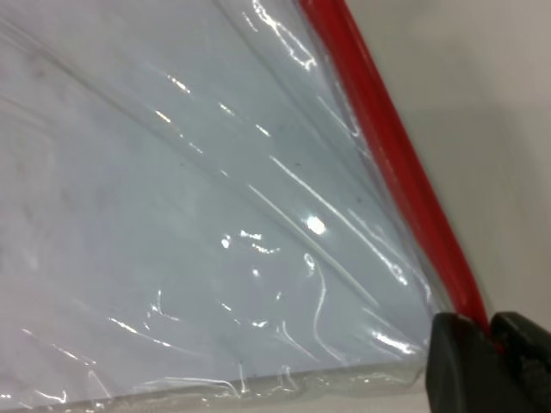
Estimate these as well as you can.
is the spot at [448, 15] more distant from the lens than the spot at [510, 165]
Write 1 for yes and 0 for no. 1
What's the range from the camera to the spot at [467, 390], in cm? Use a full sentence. The z-distance from the camera to the spot at [467, 390] is 9.6 cm.
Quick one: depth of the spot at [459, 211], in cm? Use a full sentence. The distance between the camera and the spot at [459, 211] comes out to 16.2 cm.
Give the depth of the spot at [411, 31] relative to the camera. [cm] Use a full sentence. The camera sees the spot at [411, 31] at a depth of 18.6 cm.
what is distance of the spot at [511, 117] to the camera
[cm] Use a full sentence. The photo places the spot at [511, 117] at a depth of 16.3 cm.
